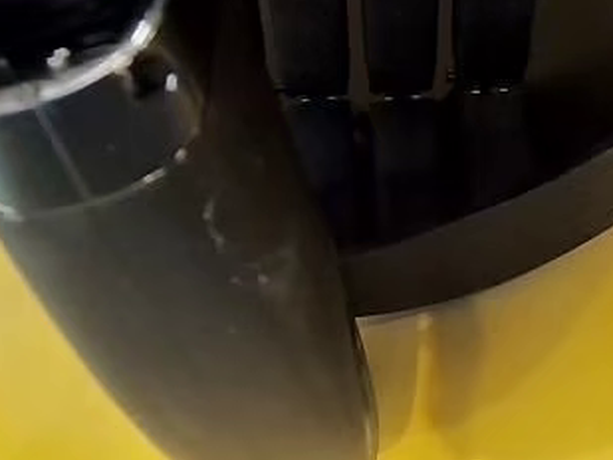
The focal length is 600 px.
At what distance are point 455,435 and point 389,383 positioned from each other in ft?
0.062

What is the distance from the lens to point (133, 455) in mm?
139

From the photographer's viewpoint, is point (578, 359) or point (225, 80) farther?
point (578, 359)

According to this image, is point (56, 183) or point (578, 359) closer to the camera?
point (56, 183)

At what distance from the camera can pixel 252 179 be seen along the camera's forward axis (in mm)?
57

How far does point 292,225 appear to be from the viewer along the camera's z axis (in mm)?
61

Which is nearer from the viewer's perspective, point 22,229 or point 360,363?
point 22,229

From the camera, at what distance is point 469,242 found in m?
0.092

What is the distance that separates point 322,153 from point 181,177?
2.54 inches

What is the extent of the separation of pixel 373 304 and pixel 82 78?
0.210 ft

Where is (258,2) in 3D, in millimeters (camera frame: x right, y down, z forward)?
(-8, -37, 96)

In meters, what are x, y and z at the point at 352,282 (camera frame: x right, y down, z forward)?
(0.007, 0.008, 0.094)

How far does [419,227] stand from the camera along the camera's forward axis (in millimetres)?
94

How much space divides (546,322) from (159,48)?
0.089 m

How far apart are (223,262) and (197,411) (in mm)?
19

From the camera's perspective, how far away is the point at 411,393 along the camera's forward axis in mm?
112

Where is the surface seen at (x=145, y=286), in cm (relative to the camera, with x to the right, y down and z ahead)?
(-1.5, 0.5, 5.7)

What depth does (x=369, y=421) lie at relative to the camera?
7.9cm

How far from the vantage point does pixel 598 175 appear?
3.59 inches

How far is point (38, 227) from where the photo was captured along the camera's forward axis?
5.3 cm

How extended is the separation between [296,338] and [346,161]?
0.054m
